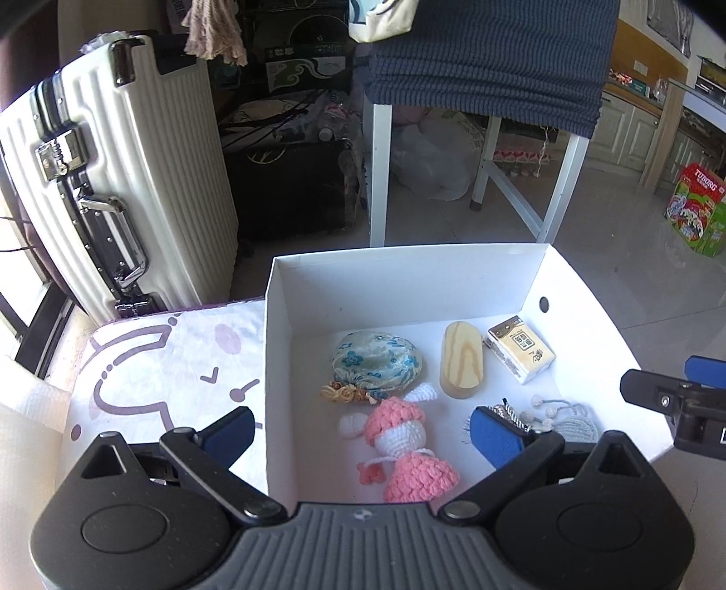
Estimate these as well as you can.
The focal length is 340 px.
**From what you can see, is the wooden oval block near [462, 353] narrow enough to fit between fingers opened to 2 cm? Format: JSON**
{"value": false}

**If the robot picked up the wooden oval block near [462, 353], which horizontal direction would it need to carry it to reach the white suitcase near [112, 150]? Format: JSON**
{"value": "left"}

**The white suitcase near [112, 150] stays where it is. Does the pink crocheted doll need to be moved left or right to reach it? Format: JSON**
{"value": "left"}

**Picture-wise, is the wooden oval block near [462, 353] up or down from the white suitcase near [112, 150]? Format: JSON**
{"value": "down"}

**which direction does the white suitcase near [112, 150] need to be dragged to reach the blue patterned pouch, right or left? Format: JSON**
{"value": "right"}

